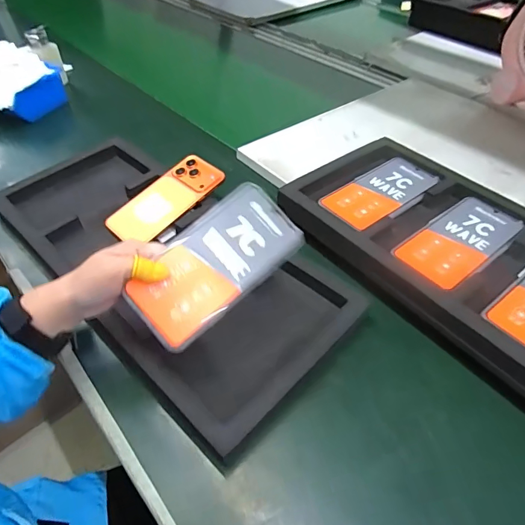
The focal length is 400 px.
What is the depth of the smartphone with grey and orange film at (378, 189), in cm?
52.1
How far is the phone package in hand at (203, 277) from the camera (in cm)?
36.5
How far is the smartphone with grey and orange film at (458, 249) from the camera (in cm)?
46.2
